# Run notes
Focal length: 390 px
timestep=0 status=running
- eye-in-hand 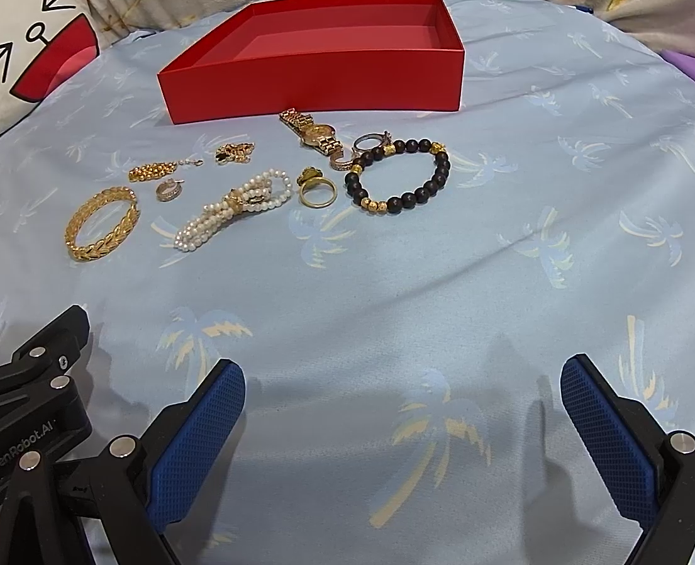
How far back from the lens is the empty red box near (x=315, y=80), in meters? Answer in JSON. {"value_m": 0.254}
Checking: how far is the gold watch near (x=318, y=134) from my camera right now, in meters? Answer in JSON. {"value_m": 0.242}
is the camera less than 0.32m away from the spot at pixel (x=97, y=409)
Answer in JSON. {"value": true}
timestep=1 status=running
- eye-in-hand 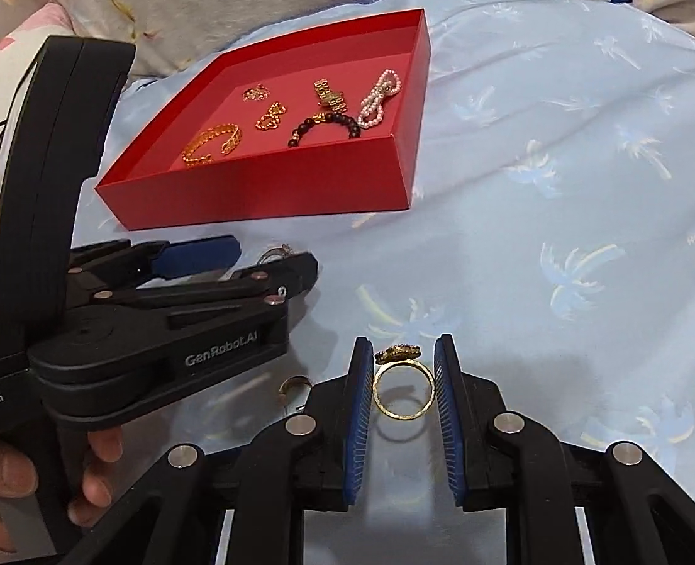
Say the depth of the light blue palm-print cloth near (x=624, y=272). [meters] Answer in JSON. {"value_m": 0.149}
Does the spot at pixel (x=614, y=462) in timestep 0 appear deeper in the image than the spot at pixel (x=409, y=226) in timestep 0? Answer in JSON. {"value": false}
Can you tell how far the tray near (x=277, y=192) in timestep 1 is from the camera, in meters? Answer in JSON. {"value_m": 0.221}
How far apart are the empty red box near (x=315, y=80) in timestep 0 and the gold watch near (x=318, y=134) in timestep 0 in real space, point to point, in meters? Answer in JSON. {"value_m": 0.050}
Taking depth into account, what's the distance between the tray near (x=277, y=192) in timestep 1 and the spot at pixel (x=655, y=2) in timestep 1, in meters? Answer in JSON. {"value_m": 0.510}
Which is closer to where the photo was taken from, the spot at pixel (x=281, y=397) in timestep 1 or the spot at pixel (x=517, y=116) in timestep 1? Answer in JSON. {"value": "spot at pixel (x=281, y=397) in timestep 1"}
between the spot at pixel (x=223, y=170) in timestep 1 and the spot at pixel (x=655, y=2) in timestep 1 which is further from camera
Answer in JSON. {"value": "spot at pixel (x=655, y=2) in timestep 1"}
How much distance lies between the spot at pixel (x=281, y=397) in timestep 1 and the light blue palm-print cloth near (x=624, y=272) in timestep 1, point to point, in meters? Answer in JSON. {"value_m": 0.167}
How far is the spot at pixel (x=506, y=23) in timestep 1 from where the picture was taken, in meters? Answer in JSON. {"value_m": 0.304}
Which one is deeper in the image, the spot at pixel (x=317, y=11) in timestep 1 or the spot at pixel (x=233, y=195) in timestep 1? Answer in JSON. {"value": "spot at pixel (x=317, y=11) in timestep 1"}
